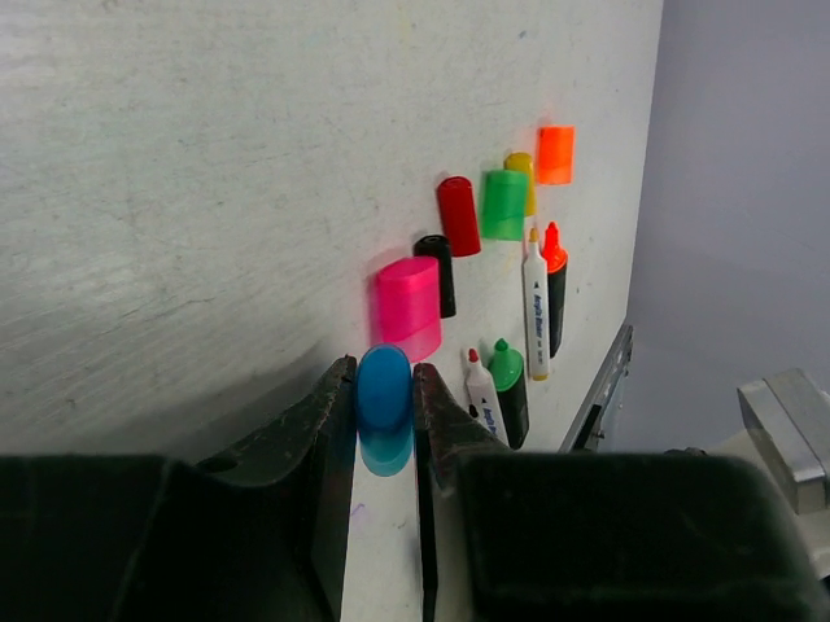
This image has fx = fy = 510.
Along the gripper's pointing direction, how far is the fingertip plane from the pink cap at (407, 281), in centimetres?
3 cm.
